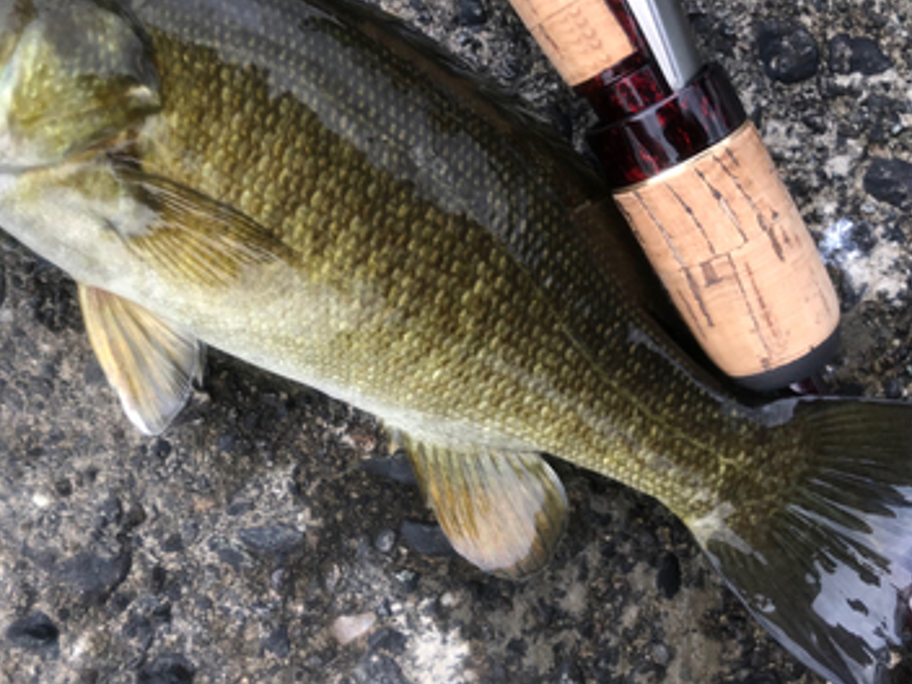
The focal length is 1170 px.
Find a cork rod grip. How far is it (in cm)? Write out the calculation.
Location: (737, 257)
Edge pixels: (682, 164), (794, 361)
Size in the image = sqrt((794 - 682)**2 + (361 - 164)**2) = 227 px
Actual size ~ 3.8 cm
Depth = focal length * actual size / size in the image = 1170 * 3.8 / 227 = 19.6 cm
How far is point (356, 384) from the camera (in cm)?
20.8
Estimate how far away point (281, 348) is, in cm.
20.4
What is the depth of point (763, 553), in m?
0.219
